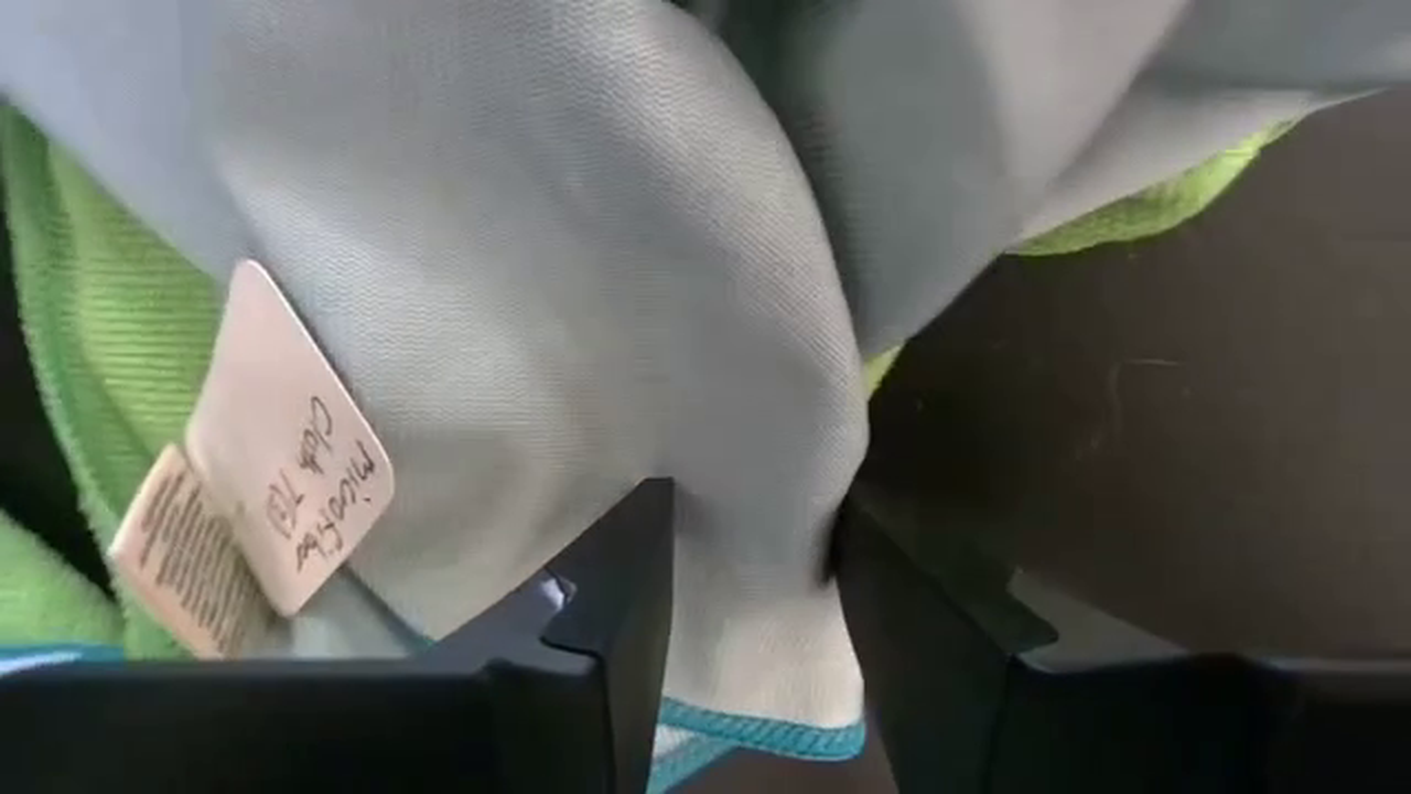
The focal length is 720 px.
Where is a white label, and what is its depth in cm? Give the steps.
Position in the image: (184, 570)
Endpoints: (140, 595), (230, 533)
Size in pixels = sqrt((230 - 140)^2 + (595 - 533)^2) = 109 px
Physical size: about 1.5 cm
Distance from the camera = focal length * physical size / size in pixels = 720 * 1.5 / 109 = 9.9 cm
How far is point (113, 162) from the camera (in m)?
0.104
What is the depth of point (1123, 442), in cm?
13.8
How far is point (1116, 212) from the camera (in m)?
0.114
